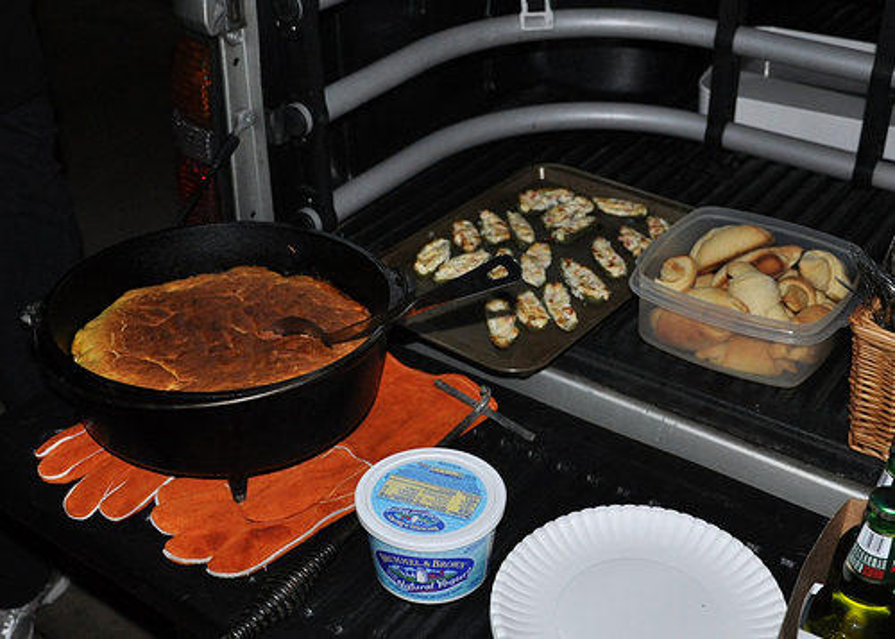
Query: What's the actual width across the black cast iron pot in m? Tell me briefly.
Result: 0.28 m wide.
Query: Measure longest side of the golden brown crust at pixel x=215, y=332. Measure in m. Tell me briefly.
Result: Around 0.26 m, longest side.
Query: I want to know how far the white paper plate is from the camera. Measure in m. Tell me briefly.
Result: Roughly 1.23 m.
Query: Between the orange oven mitt at pixel x=269, y=494 and the white paper plate, who has larger size in reality? Tell me briefly.
Result: Looks like the orange oven mitt.
